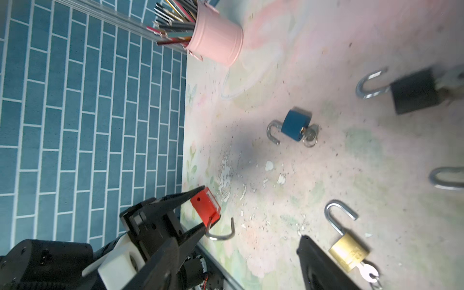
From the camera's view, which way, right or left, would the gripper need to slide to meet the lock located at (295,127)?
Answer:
Right.
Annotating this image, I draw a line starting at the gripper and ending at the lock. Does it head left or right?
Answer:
Right.
